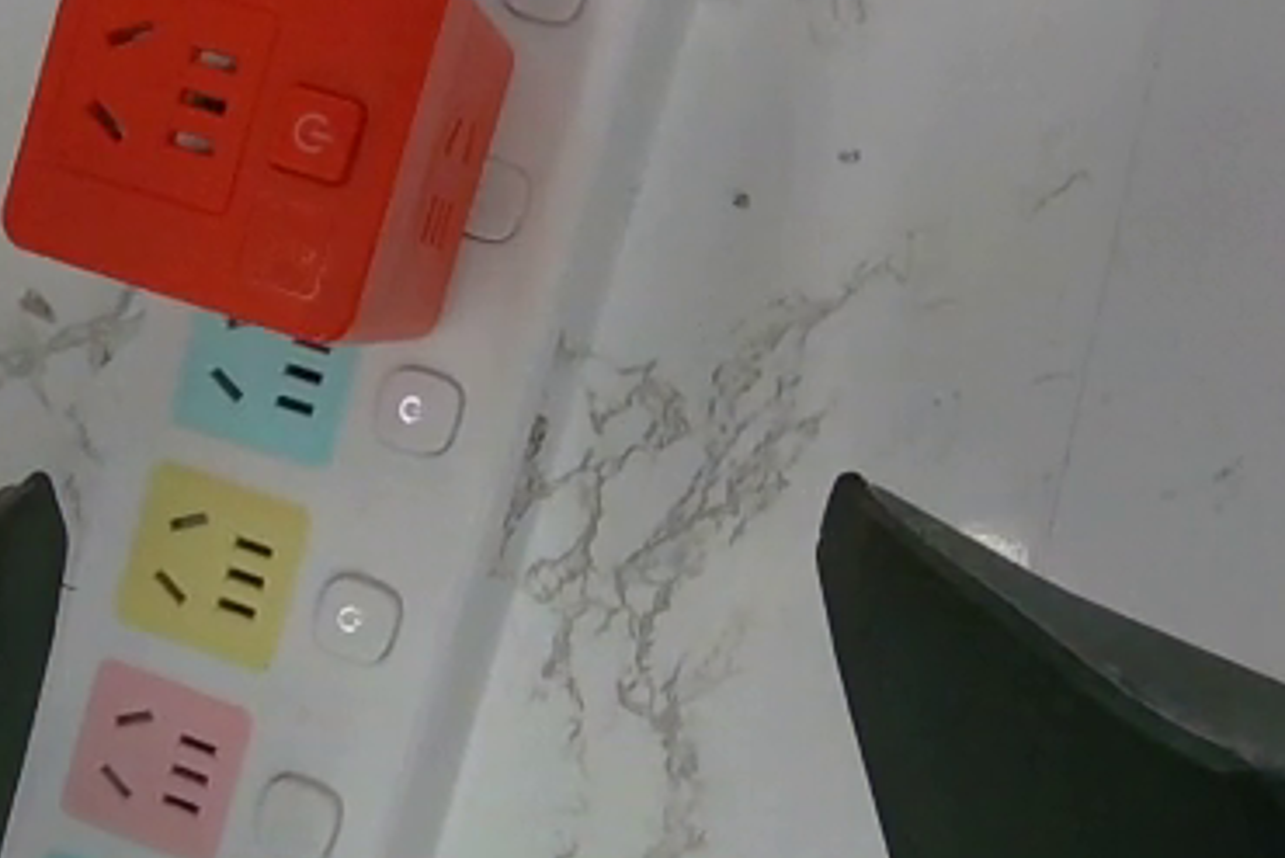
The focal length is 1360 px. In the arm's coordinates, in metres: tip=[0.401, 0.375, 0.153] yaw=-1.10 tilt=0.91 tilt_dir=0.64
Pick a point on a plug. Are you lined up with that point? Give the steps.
Plug: at (258, 154)
Where the gripper would land if lowered straight down: (573, 444)
Gap right in the image ~ -0.036 m
Gap up in the image ~ 0.048 m
Image right, in the arm's axes = (cos(yaw), sin(yaw)) = (cos(-1.10), sin(-1.10)) = (0.454, -0.891)
Image up, in the arm's axes = (-sin(yaw), cos(yaw)) = (0.891, 0.454)
Move = gap right * image right + gap up * image up = -0.036 * (0.454, -0.891) + 0.048 * (0.891, 0.454) = (0.026, 0.054) m
Goal = tip + move = (0.401, 0.375) + (0.026, 0.054) = (0.427, 0.429) m
Length of the move = sqrt(0.026**2 + 0.054**2) = 0.060 m
Lined up (within 0.02 m)? 0.060 >= 0.02, so no
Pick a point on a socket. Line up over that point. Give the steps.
Socket: at (213, 561)
Where the gripper would land if lowered straight down: (573, 444)
Gap right in the image ~ -0.068 m
Gap up in the image ~ -0.021 m
Image right, in the arm's axes = (cos(yaw), sin(yaw)) = (cos(-1.10), sin(-1.10)) = (0.454, -0.891)
Image up, in the arm's axes = (-sin(yaw), cos(yaw)) = (0.891, 0.454)
Move = gap right * image right + gap up * image up = -0.068 * (0.454, -0.891) + (-0.021) * (0.891, 0.454) = (-0.050, 0.051) m
Goal = tip + move = (0.401, 0.375) + (-0.050, 0.051) = (0.351, 0.426) m
Length of the move = sqrt((-0.050)**2 + 0.051**2) = 0.071 m
Lined up already (within 0.02 m)? 0.071 >= 0.02, so no
